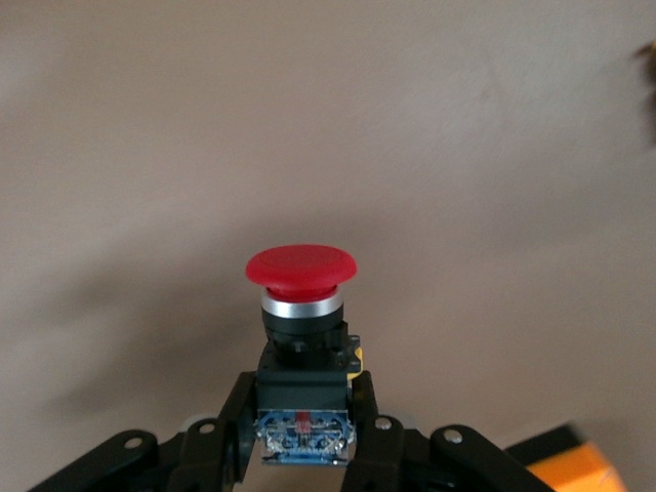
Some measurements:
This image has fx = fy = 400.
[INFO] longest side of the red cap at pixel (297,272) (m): 0.040
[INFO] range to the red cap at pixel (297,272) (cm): 13.7
